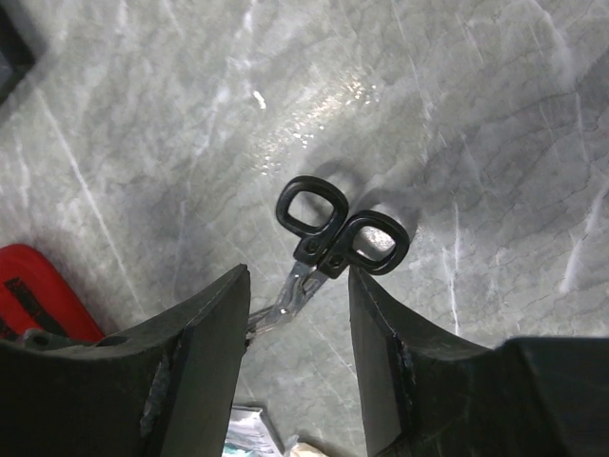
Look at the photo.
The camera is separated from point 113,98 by 0.21 meters.
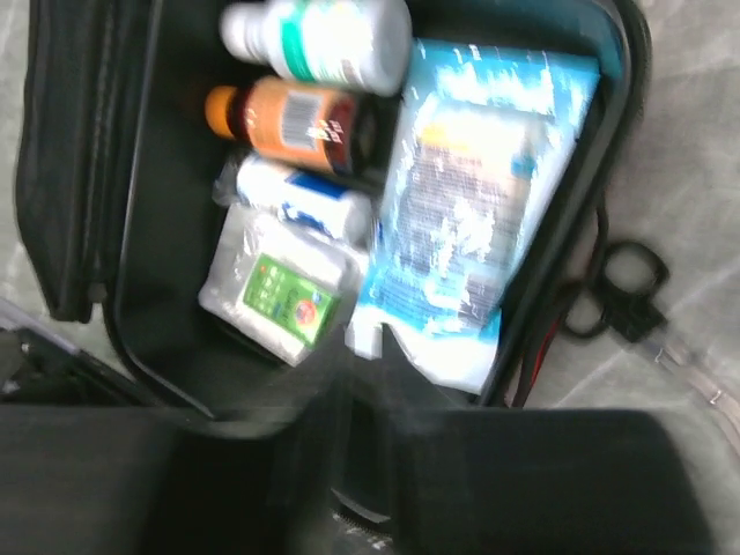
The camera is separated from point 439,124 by 0.24 meters.
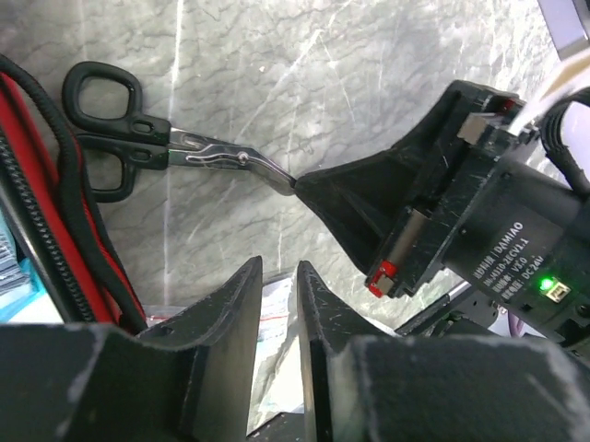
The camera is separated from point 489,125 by 0.12 meters.
